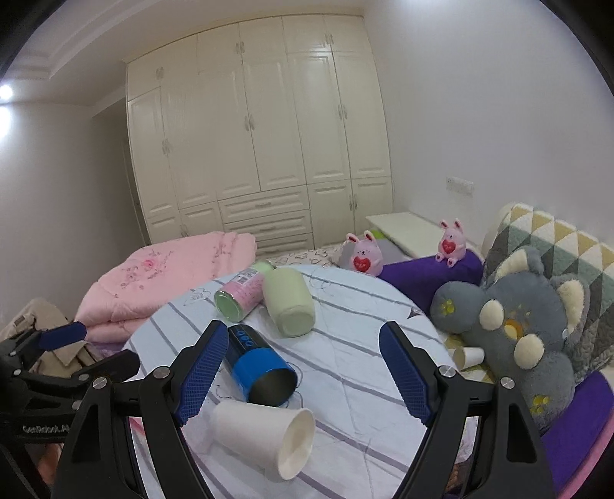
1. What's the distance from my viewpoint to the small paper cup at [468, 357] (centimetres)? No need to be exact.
52
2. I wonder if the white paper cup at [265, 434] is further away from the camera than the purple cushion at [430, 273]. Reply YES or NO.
NO.
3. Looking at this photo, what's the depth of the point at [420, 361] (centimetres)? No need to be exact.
8
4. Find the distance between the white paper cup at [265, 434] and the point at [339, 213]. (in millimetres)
2059
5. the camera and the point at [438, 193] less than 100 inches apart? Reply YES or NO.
YES.
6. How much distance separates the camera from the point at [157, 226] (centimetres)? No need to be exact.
195
